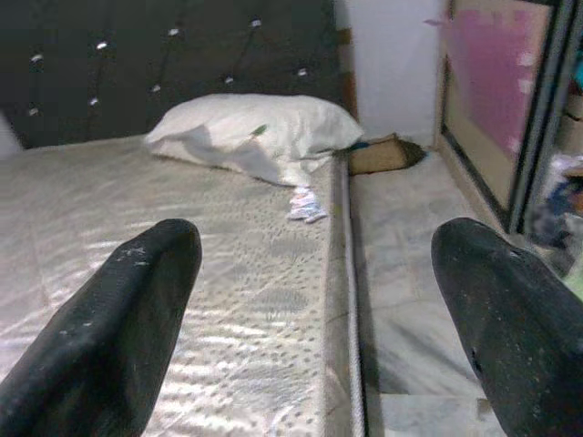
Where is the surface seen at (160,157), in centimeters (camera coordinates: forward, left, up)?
(126.6, 45.6, 21.0)

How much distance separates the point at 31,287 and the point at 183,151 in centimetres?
55.4

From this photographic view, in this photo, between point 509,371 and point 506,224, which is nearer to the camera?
point 509,371

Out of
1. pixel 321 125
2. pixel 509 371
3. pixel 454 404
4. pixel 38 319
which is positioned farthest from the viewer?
pixel 321 125

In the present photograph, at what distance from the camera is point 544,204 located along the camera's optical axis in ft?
3.401

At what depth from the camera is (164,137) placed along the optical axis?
116.5 cm

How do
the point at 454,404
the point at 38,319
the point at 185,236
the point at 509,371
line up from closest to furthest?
the point at 509,371 < the point at 185,236 < the point at 38,319 < the point at 454,404

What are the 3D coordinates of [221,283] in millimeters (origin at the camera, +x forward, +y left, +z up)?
(686, 134, -120)

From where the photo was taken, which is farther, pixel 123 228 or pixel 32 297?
pixel 123 228

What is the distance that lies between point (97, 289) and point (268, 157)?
0.894m

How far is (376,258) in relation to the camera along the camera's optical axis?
1250mm

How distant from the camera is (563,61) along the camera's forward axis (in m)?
0.874

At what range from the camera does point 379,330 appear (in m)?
1.016

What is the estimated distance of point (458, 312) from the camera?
0.090 meters

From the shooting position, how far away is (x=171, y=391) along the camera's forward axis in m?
0.518

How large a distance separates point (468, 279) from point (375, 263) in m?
1.177

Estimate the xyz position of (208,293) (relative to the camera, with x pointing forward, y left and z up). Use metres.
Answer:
(0.669, 0.155, -0.135)

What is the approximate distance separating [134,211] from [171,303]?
3.174 ft

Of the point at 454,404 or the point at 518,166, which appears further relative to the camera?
the point at 518,166

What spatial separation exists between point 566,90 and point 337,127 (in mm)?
568

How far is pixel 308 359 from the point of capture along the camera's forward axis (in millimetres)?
528

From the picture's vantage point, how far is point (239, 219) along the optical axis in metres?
0.856

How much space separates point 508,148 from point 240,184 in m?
0.801
